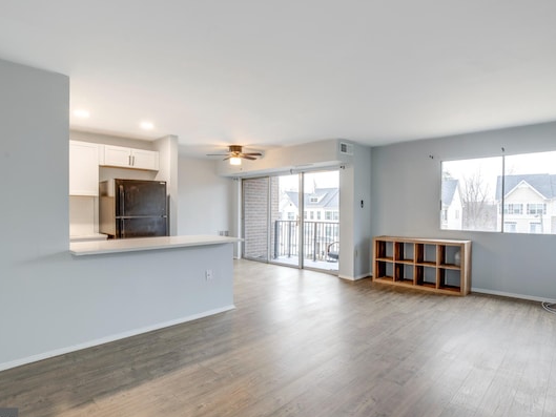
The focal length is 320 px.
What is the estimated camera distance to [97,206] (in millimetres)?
4995

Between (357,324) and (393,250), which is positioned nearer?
(357,324)

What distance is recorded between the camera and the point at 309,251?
22.9 feet

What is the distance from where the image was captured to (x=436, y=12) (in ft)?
6.17

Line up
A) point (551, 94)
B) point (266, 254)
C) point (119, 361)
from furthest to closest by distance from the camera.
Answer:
point (266, 254)
point (551, 94)
point (119, 361)

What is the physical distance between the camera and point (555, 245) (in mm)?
4253

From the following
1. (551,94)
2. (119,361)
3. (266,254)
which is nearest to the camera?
(119,361)

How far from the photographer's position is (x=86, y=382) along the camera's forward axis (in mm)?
2379

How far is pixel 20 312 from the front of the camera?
2.64 metres

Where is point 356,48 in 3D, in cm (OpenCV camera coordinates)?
(58, -117, 234)

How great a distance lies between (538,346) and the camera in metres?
3.00

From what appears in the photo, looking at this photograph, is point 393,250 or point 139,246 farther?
point 393,250

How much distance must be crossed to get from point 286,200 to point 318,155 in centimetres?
185

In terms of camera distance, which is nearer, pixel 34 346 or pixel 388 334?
pixel 34 346

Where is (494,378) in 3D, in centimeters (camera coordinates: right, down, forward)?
(165, 130, 244)

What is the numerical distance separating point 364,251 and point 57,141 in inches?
193

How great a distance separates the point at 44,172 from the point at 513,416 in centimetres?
390

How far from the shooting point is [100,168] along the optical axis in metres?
4.98

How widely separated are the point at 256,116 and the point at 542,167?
3971 millimetres

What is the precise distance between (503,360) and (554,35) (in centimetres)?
253

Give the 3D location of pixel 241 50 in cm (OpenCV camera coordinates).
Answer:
(-27, -117, 238)

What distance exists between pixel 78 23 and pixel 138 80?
0.89 meters

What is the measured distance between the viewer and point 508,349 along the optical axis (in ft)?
9.65
